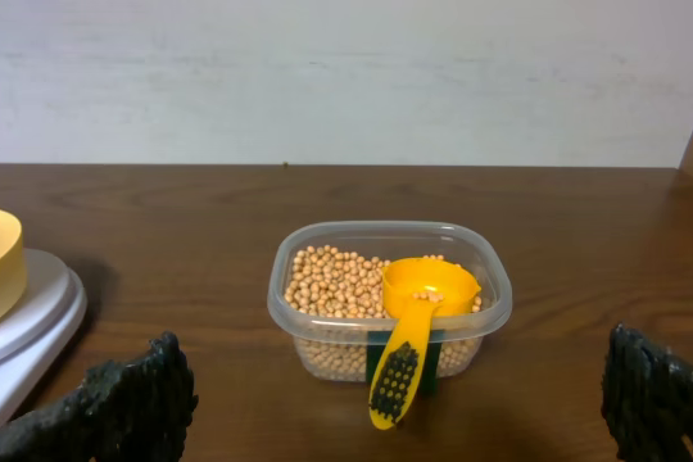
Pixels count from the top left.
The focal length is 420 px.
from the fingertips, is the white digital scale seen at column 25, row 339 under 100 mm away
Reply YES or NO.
NO
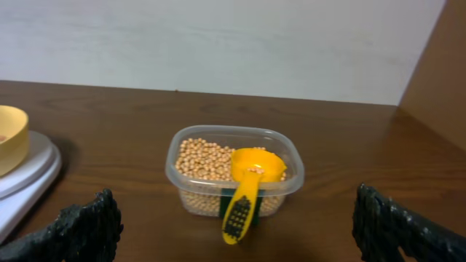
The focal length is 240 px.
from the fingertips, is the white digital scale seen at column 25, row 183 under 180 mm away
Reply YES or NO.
NO
